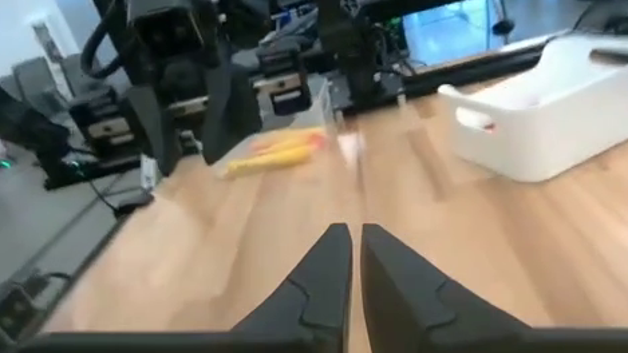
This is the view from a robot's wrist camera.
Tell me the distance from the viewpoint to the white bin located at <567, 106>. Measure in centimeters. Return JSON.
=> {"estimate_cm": 38}
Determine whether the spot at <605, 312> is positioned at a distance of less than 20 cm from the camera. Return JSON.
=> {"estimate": false}
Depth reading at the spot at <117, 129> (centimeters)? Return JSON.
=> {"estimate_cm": 34}
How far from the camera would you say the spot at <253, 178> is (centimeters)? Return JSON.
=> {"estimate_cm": 61}
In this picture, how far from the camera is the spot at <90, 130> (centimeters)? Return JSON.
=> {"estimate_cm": 35}
